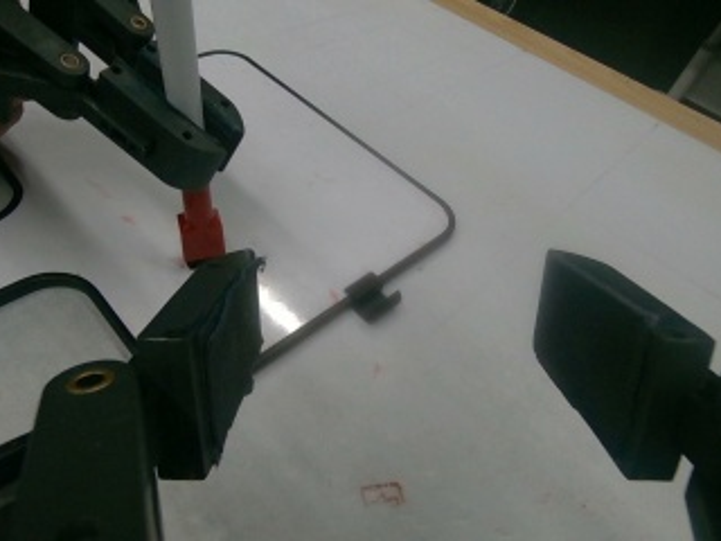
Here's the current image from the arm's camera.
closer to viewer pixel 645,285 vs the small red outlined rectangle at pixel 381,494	The small red outlined rectangle at pixel 381,494
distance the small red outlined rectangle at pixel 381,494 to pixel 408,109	0.237 m
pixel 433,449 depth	0.171 m
